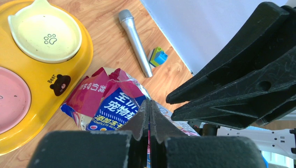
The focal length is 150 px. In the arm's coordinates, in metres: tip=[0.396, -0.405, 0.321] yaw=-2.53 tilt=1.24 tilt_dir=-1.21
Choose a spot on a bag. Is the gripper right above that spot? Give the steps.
Bag: pixel (105, 101)
Where the gripper would land: (106, 111)
Error right in the image ≈ -0.007 m
Error up in the image ≈ 0.014 m
Image right, in the arm's axes = (cos(yaw), sin(yaw)) = (cos(-2.53), sin(-2.53)) = (-0.819, -0.574)
Image up, in the arm's axes = (-sin(yaw), cos(yaw)) = (0.574, -0.819)
Move = error right × image right + error up × image up = -0.007 × (-0.819, -0.574) + 0.014 × (0.574, -0.819) = (0.014, -0.007) m
Target = tip + move = (0.396, -0.405) + (0.014, -0.007) = (0.410, -0.412) m
Length of the move = √(0.014² + (-0.007)²) = 0.016 m
Lined up (within 0.02 m)? 0.016 < 0.02, so yes
